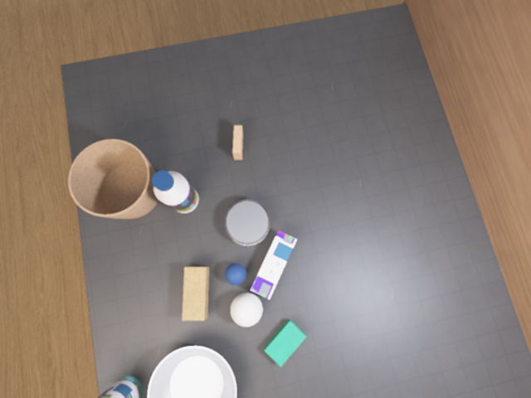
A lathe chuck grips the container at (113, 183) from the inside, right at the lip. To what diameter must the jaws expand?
5 inches
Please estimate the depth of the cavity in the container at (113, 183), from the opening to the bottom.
4 inches
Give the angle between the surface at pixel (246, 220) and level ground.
0 deg
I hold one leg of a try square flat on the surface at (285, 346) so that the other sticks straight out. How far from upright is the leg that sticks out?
0 deg
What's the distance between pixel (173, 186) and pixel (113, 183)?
8 inches
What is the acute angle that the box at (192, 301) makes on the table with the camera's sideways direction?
90 deg
